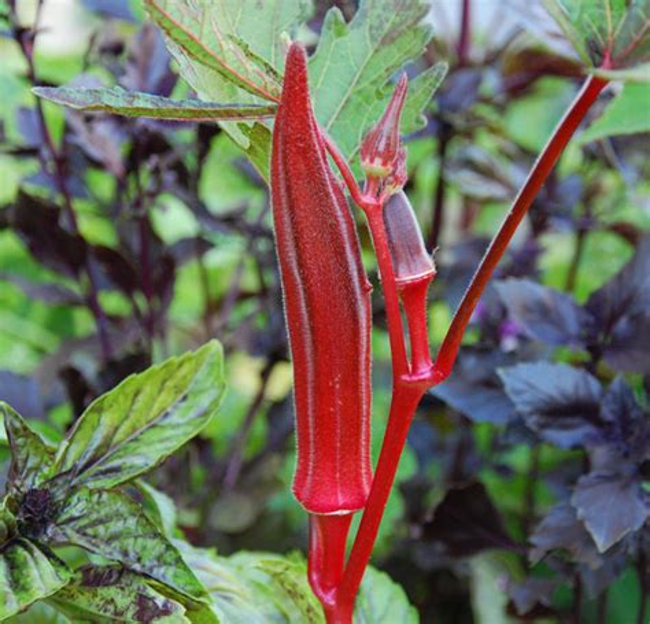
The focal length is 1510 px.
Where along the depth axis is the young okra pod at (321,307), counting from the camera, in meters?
Its depth is about 0.413 m.
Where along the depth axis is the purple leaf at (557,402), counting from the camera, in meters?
Its depth is about 0.544 m.
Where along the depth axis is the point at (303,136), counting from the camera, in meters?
Its depth is about 0.398 m.
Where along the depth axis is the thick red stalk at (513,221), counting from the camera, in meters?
Its depth is about 0.416 m.
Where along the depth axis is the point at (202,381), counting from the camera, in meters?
Its depth is about 0.468 m.
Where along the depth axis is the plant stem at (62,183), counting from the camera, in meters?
Its depth is about 0.630 m.
